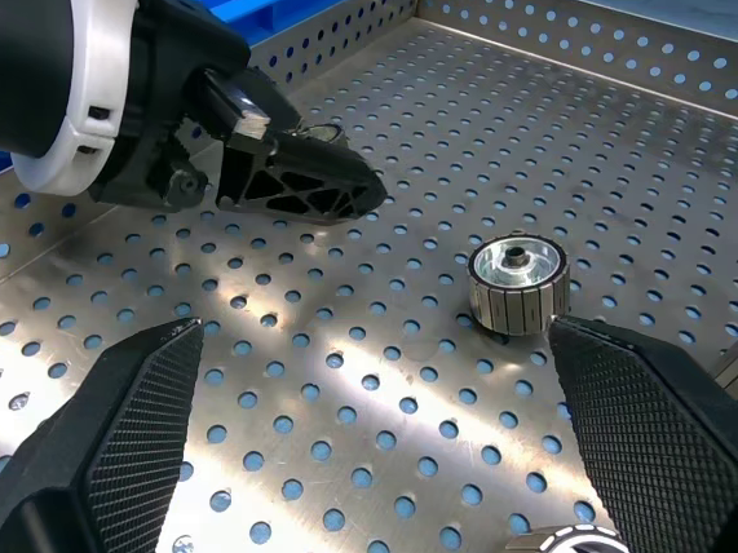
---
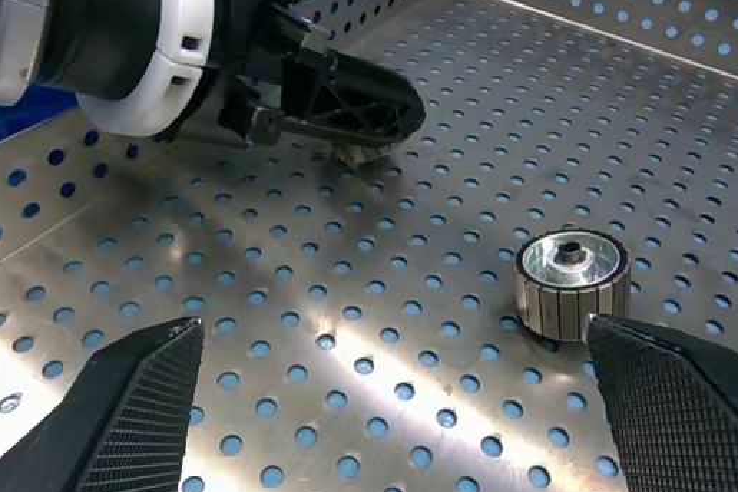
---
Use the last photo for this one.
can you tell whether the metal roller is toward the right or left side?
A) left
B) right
B)

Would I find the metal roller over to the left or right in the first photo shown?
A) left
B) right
B)

